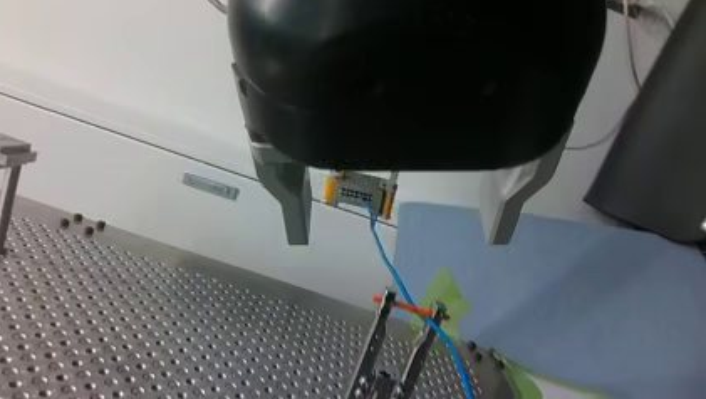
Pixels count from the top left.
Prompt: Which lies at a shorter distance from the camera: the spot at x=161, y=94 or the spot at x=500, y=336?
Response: The spot at x=500, y=336 is closest.

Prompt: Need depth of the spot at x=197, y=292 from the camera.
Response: Depth: 553mm.

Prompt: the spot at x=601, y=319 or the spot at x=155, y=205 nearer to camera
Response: the spot at x=601, y=319

